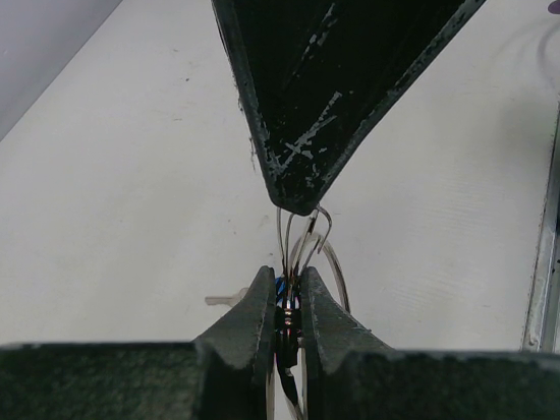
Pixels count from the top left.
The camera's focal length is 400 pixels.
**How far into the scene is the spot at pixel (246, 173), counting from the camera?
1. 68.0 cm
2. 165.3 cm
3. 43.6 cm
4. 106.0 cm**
3

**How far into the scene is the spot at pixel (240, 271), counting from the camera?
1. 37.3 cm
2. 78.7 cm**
1

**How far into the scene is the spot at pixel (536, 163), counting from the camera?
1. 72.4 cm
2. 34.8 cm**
2

